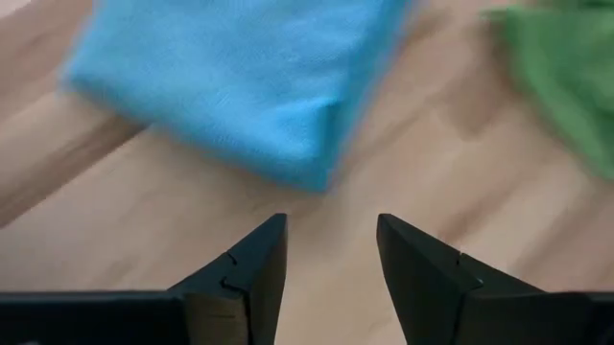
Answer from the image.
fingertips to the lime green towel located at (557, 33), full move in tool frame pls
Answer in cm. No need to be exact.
You'd move 15 cm to the right, 7 cm up and 12 cm forward.
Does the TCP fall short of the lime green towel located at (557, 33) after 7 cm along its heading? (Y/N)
Y
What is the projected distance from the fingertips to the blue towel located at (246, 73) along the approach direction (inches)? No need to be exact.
About 4 in.
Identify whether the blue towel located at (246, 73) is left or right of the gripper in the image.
Left, that's it.
